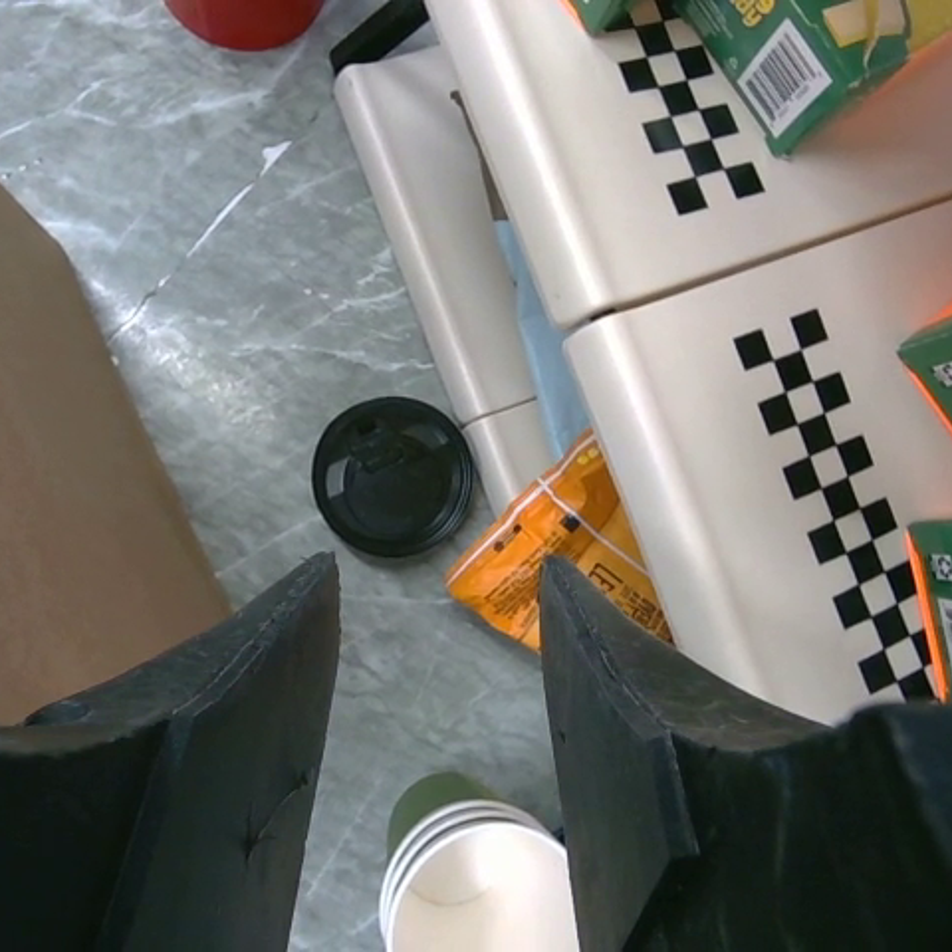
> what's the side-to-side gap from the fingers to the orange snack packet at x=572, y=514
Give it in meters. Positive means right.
0.061
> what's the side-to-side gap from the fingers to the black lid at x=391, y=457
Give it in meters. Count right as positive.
-0.039
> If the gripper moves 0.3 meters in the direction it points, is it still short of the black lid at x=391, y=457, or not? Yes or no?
no
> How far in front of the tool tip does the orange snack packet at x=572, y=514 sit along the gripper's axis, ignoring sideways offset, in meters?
0.170
